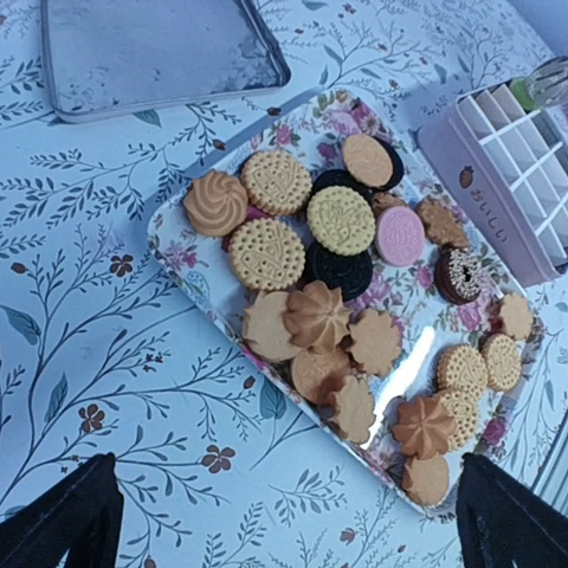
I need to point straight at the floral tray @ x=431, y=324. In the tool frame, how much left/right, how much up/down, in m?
Right 0.107 m, then down 0.068 m
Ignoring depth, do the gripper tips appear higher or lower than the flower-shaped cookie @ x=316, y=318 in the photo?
Lower
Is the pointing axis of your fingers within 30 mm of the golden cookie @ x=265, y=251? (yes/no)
Yes
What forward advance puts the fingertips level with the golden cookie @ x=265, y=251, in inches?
About 6.4 in
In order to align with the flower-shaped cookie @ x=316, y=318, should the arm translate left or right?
Right
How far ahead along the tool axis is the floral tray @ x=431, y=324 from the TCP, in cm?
About 18.4 cm
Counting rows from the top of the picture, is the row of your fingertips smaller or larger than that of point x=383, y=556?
Smaller
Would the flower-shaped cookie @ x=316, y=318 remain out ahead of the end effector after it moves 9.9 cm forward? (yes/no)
Yes
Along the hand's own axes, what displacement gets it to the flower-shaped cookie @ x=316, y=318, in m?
Right 0.015 m, then down 0.031 m, then forward 0.133 m
